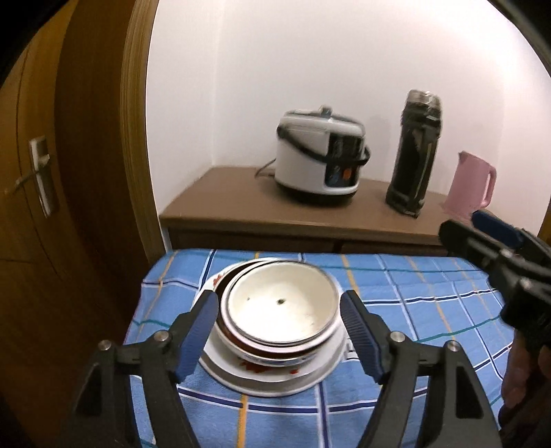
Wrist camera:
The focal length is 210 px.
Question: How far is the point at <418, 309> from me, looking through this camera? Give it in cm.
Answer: 27.8 centimeters.

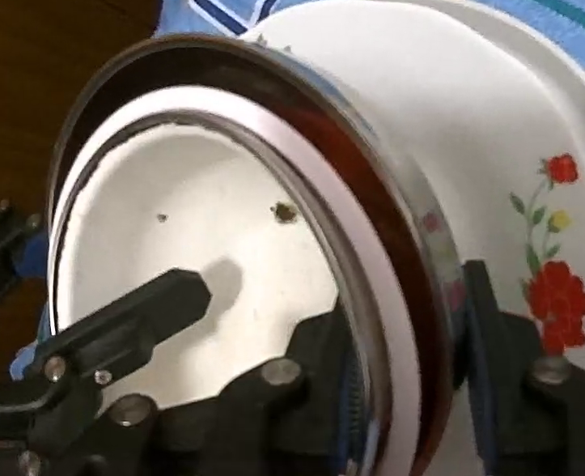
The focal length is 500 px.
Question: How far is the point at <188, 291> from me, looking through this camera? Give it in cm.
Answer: 13.6 centimeters.

